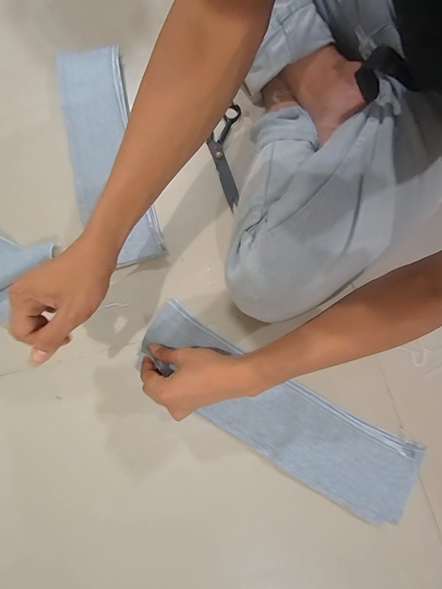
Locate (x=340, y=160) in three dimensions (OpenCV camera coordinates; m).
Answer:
(0.146, -0.164, 0.347)

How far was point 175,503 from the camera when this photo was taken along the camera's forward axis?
0.382 m

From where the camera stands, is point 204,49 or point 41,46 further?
point 41,46

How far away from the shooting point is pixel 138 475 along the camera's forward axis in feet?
1.280

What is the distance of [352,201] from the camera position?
326 mm

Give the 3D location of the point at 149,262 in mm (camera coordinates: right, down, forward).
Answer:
(-114, -51, 450)

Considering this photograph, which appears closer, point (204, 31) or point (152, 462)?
point (204, 31)

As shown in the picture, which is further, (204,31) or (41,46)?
(41,46)

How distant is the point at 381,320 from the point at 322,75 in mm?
368

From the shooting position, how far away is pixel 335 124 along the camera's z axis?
0.405m

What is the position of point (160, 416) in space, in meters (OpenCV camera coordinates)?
(-0.088, 0.178, 0.412)

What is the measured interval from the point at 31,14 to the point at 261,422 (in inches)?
34.24

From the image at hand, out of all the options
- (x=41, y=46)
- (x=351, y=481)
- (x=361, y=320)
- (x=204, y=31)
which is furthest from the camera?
(x=41, y=46)

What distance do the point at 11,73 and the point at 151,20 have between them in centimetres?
29.3

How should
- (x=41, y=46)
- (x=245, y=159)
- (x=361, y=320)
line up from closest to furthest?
(x=361, y=320)
(x=245, y=159)
(x=41, y=46)

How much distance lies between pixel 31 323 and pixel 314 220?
1.029 ft

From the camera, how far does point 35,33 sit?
0.551 meters

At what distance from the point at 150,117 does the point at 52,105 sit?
42.1 cm

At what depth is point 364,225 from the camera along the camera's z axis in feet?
1.055

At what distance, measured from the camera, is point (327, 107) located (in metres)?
0.408

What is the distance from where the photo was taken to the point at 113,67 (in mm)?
521

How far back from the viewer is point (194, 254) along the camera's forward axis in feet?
1.482

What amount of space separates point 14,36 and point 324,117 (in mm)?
628
